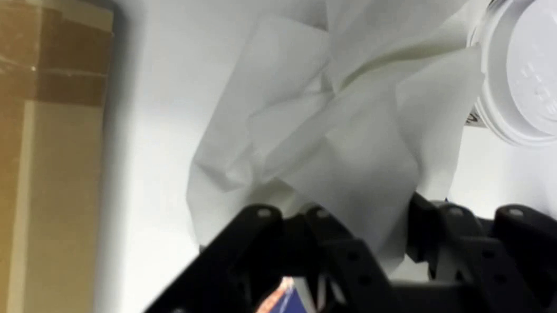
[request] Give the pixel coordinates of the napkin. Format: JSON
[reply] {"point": [348, 141]}
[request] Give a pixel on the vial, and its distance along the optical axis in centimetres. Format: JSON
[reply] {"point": null, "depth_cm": null}
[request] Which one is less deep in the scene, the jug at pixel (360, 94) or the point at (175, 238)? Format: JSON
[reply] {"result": null}
